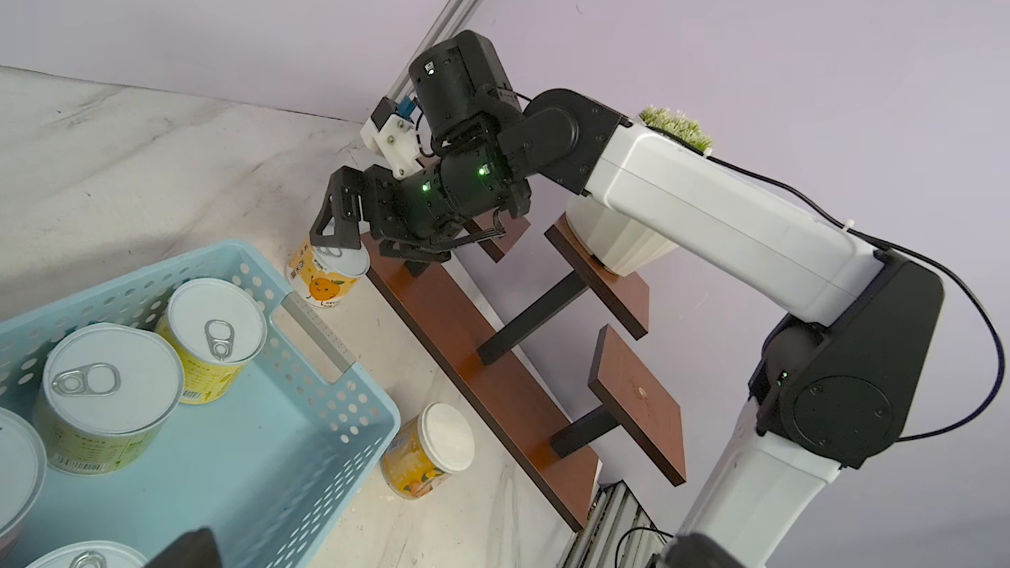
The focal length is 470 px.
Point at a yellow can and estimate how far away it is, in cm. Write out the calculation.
Pixel: (429, 452)
Endpoints: (385, 476), (468, 423)
Apparent size = √((468 - 385)² + (476 - 423)²) = 98 px
True size ≈ 9.5 cm
Depth = focal length · true size / apparent size = 470 · 9.5 / 98 = 45.6 cm
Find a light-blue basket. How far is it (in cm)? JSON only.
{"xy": [254, 467], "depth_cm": 38.5}
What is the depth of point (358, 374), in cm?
40.6
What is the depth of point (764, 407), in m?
0.329
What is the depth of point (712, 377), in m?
0.671
